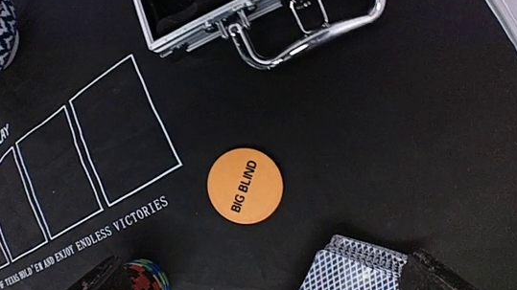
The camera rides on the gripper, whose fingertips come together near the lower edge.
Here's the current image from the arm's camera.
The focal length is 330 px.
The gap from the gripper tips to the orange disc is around 4.3 inches.
